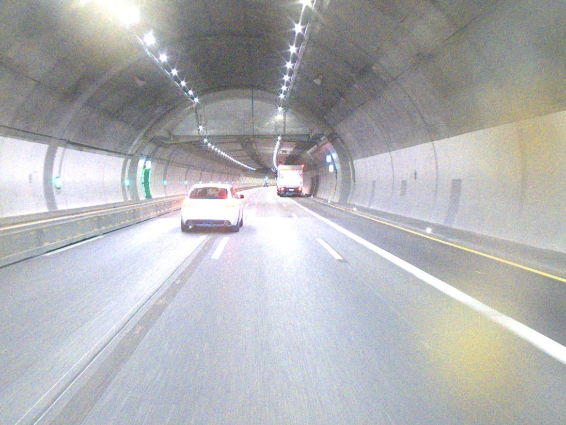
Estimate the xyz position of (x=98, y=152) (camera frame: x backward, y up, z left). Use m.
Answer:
(-46.63, 3.40, 11.06)

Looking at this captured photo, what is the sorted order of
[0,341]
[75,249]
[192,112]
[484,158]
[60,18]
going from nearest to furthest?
[0,341] → [75,249] → [484,158] → [60,18] → [192,112]

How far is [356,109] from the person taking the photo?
42213mm

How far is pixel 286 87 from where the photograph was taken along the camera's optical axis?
169ft

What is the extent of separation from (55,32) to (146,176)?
40209 millimetres

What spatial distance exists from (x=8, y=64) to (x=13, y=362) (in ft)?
69.0

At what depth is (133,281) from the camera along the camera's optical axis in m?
12.0

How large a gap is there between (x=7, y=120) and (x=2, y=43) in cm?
583

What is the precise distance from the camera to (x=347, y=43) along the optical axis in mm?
30660

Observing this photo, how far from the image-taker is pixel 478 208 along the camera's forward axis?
24247mm

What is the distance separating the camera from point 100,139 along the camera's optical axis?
45.7 metres

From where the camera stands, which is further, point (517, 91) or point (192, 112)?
point (192, 112)

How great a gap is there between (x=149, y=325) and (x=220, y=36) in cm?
3065

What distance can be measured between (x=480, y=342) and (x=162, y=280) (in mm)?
5785

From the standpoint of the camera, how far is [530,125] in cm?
1948

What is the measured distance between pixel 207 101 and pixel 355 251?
43.6 m

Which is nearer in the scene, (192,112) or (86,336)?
(86,336)

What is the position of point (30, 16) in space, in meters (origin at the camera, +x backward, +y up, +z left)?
(-23.83, 5.74, 7.77)

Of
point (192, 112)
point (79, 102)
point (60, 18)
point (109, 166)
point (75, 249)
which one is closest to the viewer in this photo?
point (75, 249)

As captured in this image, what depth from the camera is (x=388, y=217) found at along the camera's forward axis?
34.4 m

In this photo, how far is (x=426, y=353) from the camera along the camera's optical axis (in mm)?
7277

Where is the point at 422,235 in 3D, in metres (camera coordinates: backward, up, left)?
(-24.21, -0.66, -4.31)

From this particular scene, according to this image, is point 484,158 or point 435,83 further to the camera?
point 435,83
